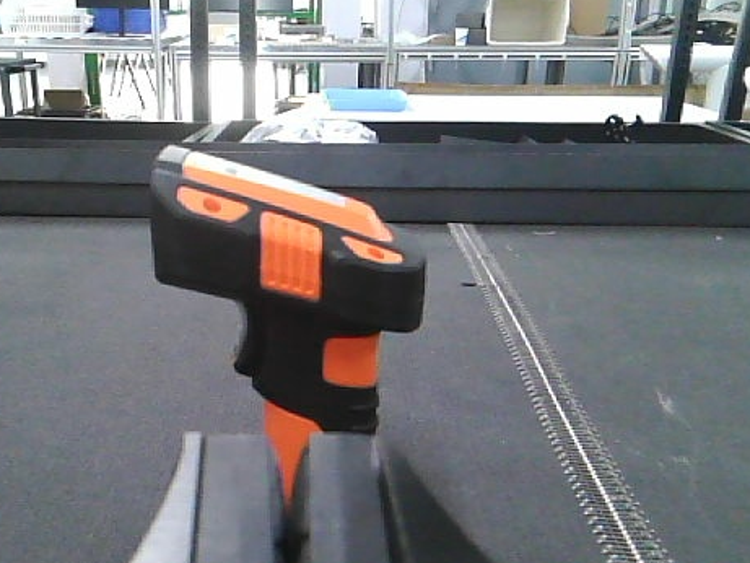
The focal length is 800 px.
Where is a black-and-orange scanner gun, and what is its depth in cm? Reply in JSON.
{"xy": [322, 275], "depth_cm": 26.4}
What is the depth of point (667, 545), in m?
0.37
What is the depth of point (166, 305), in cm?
65.9
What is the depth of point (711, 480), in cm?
42.0
